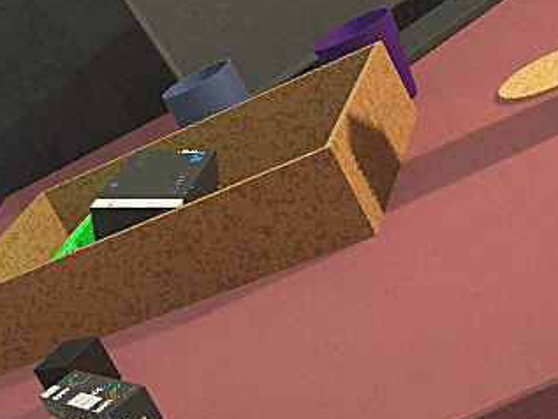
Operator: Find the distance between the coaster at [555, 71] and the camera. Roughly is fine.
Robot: 1098 millimetres
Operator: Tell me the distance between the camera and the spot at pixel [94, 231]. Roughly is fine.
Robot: 1073 millimetres
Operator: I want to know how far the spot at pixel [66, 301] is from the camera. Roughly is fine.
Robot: 1043 millimetres
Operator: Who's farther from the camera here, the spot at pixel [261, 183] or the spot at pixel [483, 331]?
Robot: the spot at pixel [261, 183]
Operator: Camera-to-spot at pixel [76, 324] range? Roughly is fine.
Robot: 1050 millimetres
